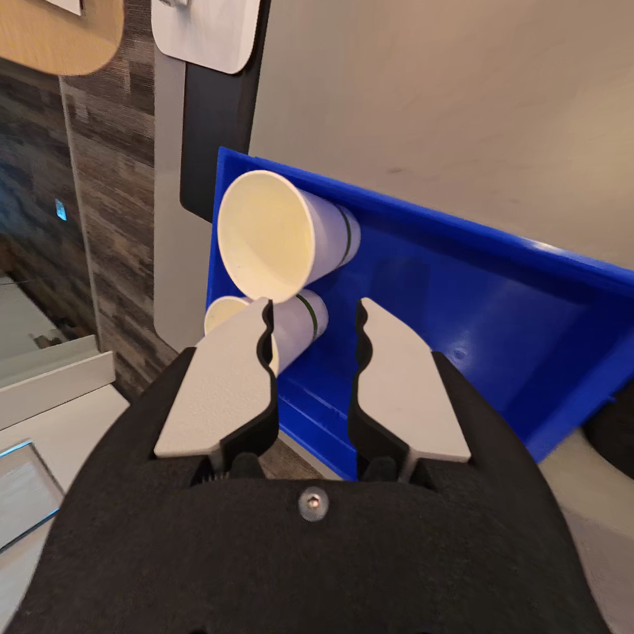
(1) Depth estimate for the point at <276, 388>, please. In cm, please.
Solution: 7.7
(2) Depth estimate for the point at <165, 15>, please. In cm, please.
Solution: 30.3
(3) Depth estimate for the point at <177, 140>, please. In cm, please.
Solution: 35.6
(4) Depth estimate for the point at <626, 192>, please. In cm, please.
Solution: 16.8
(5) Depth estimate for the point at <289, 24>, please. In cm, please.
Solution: 24.3
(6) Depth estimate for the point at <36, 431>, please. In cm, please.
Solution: 228.9
